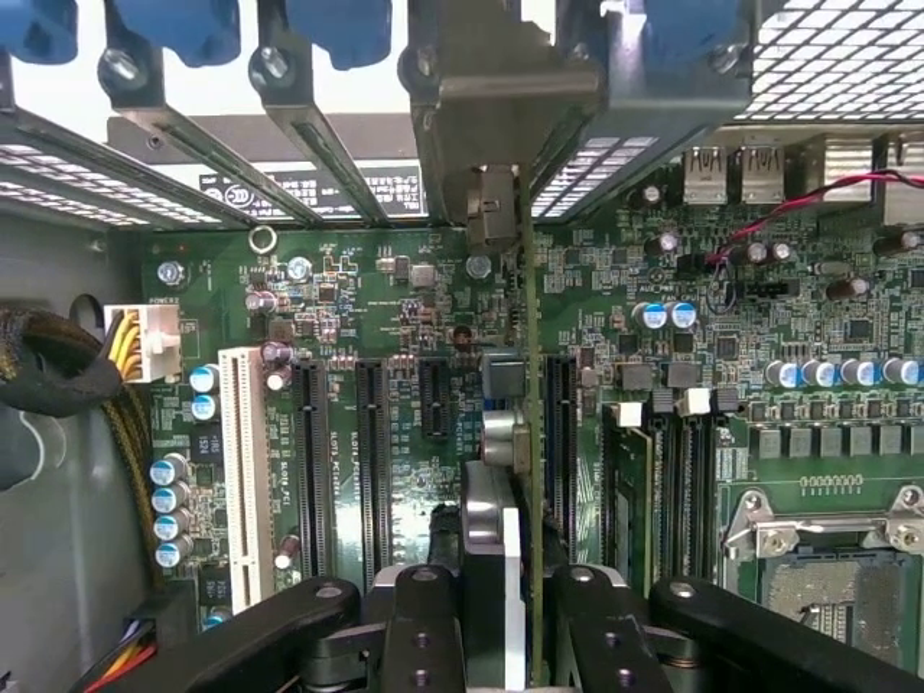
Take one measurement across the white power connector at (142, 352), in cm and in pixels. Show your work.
True span ≈ 2.2 cm
Edge pixels: (141, 305), (144, 382)
Span in the image = √((144 − 141)² + (382 − 305)²) = 77 px
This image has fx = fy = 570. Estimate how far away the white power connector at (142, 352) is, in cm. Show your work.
Depth = focal length × true span ÷ span in the image = 570 × 2.2 ÷ 77 = 16.3 cm
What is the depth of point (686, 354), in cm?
19.0
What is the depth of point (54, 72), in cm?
7.5
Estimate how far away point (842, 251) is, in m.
0.19
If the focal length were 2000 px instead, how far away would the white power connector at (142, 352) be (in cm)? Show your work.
Depth = focal length × true span ÷ span in the image = 2000 × 2.2 ÷ 77 = 57.1 cm
